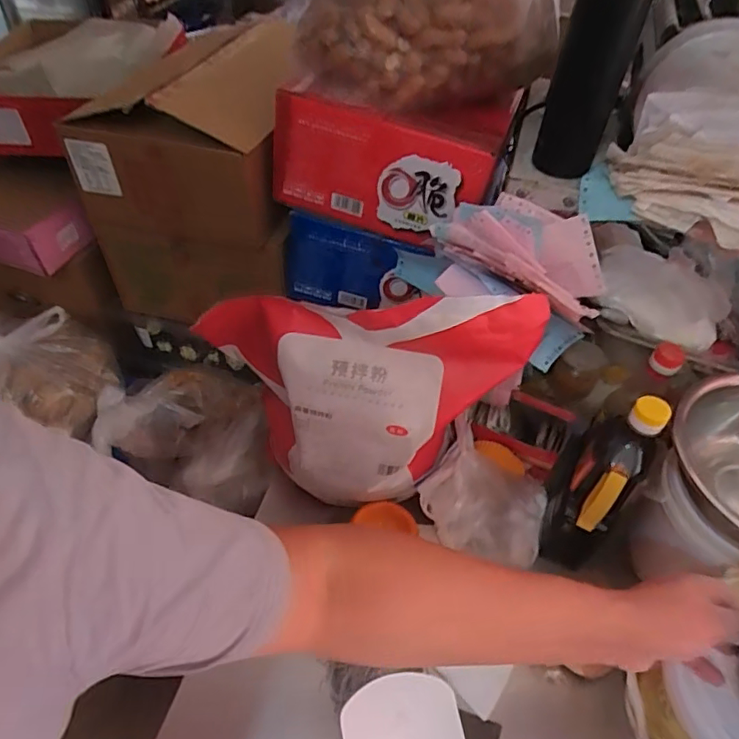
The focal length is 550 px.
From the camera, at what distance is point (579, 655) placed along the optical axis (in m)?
0.407

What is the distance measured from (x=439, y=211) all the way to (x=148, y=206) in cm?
39.4

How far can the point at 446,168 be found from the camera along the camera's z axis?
0.603 m

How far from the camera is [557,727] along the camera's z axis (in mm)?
687

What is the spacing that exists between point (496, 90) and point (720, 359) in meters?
0.449

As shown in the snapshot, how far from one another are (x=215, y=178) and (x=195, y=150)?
0.042 meters

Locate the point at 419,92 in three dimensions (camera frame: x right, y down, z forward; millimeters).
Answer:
(54, -300, 594)

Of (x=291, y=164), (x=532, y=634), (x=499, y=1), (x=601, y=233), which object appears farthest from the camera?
(x=601, y=233)

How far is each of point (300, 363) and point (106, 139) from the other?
42.6 centimetres

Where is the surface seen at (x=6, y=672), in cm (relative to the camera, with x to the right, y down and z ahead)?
(-14.2, 11.9, 21.5)

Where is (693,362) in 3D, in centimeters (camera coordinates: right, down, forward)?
(42.4, -0.9, 71.9)

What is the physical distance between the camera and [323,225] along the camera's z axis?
0.704m

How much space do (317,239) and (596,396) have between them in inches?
17.57

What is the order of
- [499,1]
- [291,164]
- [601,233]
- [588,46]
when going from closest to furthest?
1. [588,46]
2. [499,1]
3. [291,164]
4. [601,233]

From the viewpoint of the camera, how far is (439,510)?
670mm

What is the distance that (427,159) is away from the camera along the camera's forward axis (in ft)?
1.967

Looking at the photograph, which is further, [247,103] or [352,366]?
[247,103]

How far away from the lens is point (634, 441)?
1.883 feet

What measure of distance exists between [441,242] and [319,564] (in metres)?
0.373

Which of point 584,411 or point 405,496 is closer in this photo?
point 405,496

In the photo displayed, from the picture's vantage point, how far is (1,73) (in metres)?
0.709

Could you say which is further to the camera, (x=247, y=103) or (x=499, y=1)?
(x=247, y=103)

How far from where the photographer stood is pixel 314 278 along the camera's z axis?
75.6cm
